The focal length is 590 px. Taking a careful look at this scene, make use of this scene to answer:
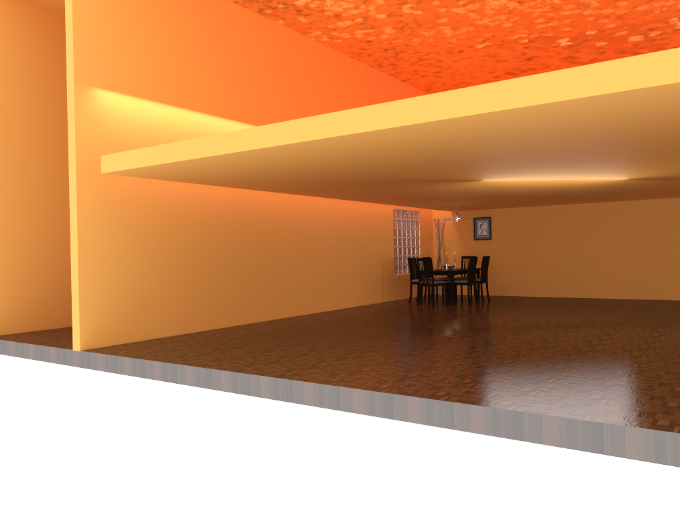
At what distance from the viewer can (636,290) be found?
10.2m

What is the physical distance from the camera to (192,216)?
7026 mm

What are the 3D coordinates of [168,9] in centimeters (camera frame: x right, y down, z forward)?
(-198, -282, 678)

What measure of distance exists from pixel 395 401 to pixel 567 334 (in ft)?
10.5

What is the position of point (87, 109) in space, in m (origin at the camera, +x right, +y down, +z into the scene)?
(-2.54, -1.46, 5.93)

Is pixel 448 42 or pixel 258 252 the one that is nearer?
pixel 258 252

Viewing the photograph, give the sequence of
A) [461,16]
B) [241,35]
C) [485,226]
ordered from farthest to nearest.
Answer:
1. [485,226]
2. [461,16]
3. [241,35]

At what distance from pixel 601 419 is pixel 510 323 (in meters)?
4.15

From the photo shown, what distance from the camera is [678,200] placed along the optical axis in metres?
9.82

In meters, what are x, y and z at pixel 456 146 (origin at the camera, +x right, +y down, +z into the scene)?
(0.89, -0.83, 4.51)

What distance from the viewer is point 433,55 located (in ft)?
32.4

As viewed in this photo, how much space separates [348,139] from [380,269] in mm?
6574

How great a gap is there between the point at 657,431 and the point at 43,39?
806cm

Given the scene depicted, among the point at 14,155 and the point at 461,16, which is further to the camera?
the point at 461,16

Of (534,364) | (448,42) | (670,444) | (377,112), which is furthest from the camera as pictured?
(448,42)

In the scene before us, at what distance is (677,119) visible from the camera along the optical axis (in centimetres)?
370

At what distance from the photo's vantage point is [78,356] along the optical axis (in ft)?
19.2

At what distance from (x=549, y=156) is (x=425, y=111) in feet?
6.37

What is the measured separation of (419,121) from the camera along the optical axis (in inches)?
144

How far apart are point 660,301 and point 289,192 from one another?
6540mm

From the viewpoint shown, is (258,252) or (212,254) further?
(258,252)

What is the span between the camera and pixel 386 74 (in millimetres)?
10865

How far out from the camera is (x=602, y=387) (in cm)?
386
